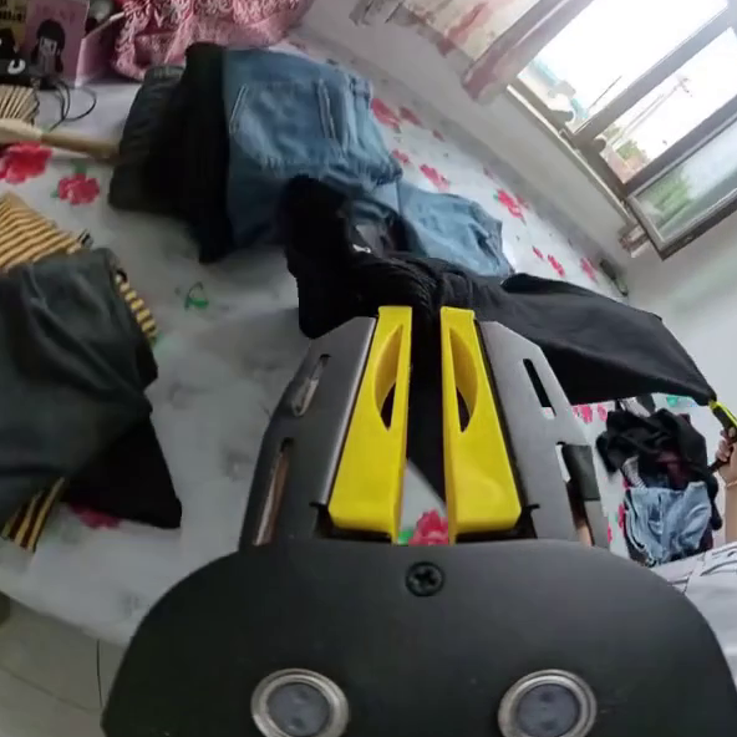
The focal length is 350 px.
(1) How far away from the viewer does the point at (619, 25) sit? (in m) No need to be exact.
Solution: 0.92 meters
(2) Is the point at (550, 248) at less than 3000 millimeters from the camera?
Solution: yes
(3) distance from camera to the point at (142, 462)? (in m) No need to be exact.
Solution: 0.37 meters
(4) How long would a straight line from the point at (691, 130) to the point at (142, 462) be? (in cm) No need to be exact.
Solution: 292 centimeters
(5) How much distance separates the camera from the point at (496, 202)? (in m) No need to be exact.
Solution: 1.39 meters
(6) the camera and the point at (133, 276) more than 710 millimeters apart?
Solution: no
